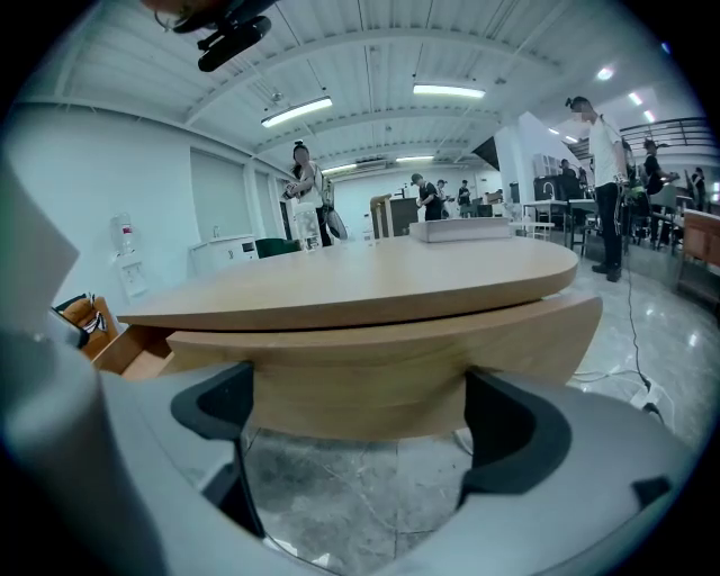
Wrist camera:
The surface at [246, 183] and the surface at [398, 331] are 4.65 meters apart.
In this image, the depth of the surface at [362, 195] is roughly 5.10 meters.
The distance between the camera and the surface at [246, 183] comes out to 3.18 meters.
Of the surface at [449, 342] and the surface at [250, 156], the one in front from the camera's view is the surface at [449, 342].
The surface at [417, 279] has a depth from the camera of 0.11 meters.
